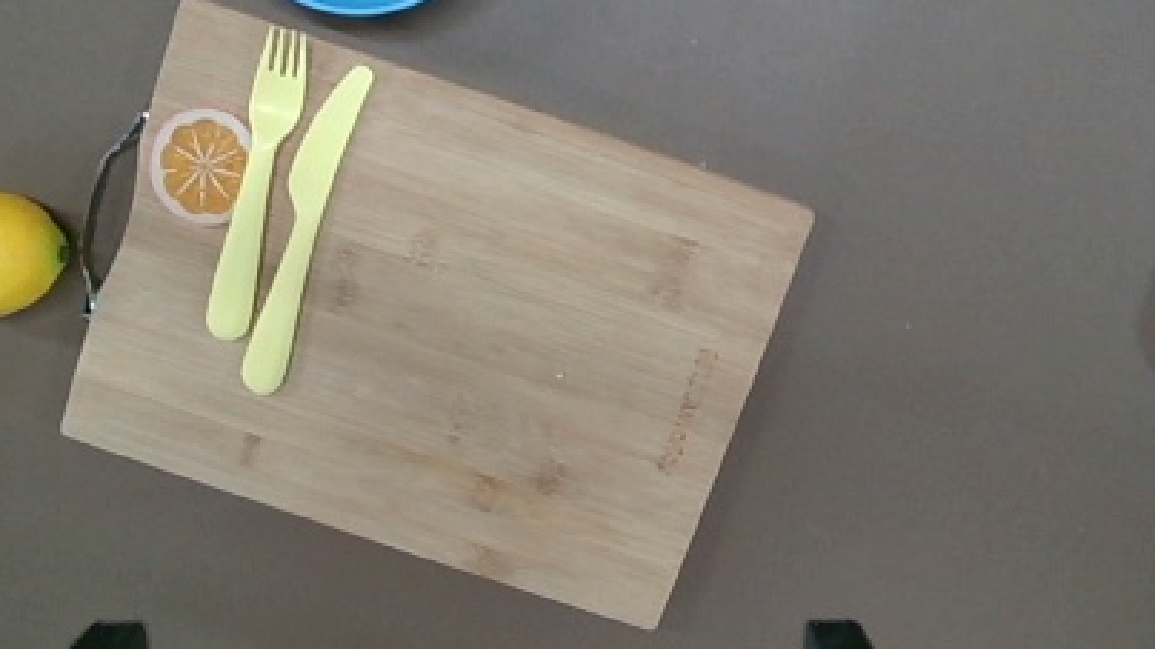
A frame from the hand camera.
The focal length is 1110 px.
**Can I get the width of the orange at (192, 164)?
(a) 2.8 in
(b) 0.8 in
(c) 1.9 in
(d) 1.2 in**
c

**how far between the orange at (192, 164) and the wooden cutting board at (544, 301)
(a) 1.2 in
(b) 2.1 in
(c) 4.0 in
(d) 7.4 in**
d

